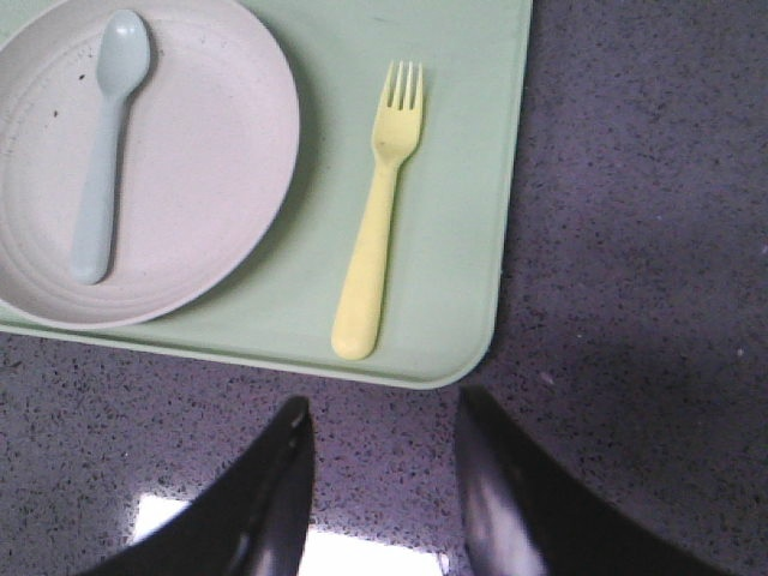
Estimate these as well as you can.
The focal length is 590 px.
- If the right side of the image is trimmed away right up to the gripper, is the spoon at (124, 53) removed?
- no
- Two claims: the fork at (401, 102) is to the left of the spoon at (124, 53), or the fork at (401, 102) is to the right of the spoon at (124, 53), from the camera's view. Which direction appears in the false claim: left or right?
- left
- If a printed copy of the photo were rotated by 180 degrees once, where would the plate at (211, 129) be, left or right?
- right
